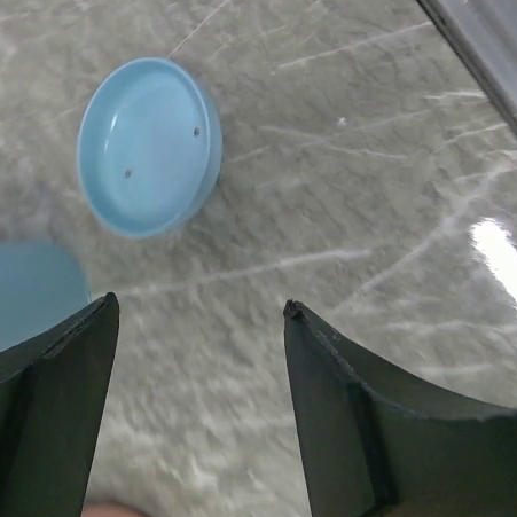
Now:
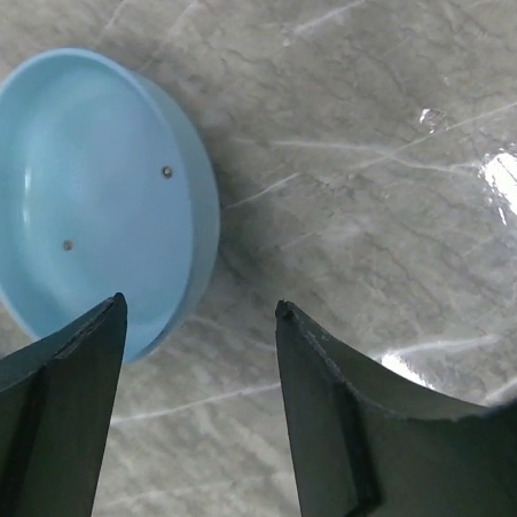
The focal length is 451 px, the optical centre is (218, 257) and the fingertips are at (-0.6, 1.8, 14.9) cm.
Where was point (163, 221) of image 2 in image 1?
[189, 161]
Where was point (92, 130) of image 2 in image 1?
[157, 105]
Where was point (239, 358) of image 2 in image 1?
[221, 254]
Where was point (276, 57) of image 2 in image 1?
[266, 80]
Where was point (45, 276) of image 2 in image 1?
[110, 191]
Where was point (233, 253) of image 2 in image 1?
[226, 189]
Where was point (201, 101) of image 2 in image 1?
[221, 99]
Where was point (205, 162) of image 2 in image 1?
[219, 133]
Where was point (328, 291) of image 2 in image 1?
[278, 216]
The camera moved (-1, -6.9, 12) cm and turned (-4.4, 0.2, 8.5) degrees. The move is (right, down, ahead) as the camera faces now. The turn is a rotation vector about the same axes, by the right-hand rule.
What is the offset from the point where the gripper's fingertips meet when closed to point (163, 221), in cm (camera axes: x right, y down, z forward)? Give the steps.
Same point in image 1: (189, 161)
Lens distortion: small
Without the rotation = (189, 161) rotated by (4.4, -0.2, -8.5) degrees = (170, 130)
Disparity in y = 130 - 221 = -91 px
Pixels from centre = 130 - 257 = -127 px
Depth = (focal length * move down - pixels from centre * move ahead) / disparity = (451 * (-6.9) - (-127) * 12) / (-91) = (-3111.9 - (-1524)) / (-91) = -1587.9 / (-91) = 17.4 cm
Right of the camera = (x - centre x) * depth / focal length = (163 - 218) * 17.4 / 451 = -2.1 cm
Down from the camera = (y - centre y) * depth / focal length = (221 - 257) * 17.4 / 451 = -1.4 cm
Offset = (right, down, depth) - fingertips = (-2.1, -1.4, 17.4) - (-0.6, 1.8, 14.9) = (-1.5, -3.2, 2.5) cm
If I closed now, would that point be between the fingertips? no
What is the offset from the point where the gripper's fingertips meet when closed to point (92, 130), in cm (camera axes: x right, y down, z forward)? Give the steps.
Same point in image 1: (157, 105)
Lens distortion: small
Without the rotation = (157, 105) rotated by (4.4, -0.2, -8.5) degrees = (129, 77)
Disparity in y = 77 - 130 = -53 px
Pixels from centre = 77 - 257 = -180 px
Depth = (focal length * move down - pixels from centre * move ahead) / disparity = (451 * (-6.9) - (-180) * 12) / (-53) = (-3111.9 - (-2160)) / (-53) = -951.9 / (-53) = 18.0 cm
Right of the camera = (x - centre x) * depth / focal length = (92 - 218) * 18.0 / 451 = -5.0 cm
Down from the camera = (y - centre y) * depth / focal length = (130 - 257) * 18.0 / 451 = -5.1 cm
Offset = (right, down, depth) - fingertips = (-5.0, -5.1, 18.0) - (-0.6, 1.8, 14.9) = (-4.4, -6.9, 3.1) cm
If I closed now, would that point be between the fingertips? no
